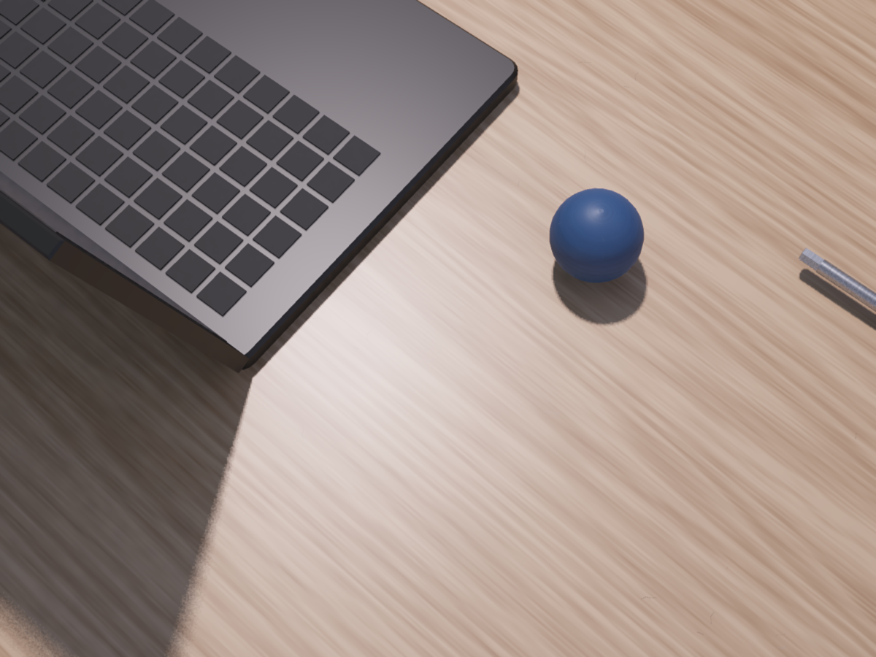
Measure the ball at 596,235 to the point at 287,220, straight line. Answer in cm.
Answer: 14.4
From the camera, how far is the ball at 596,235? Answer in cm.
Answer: 63.7
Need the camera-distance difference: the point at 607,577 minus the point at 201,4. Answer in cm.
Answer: -12.1
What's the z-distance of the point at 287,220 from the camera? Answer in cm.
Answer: 67.2
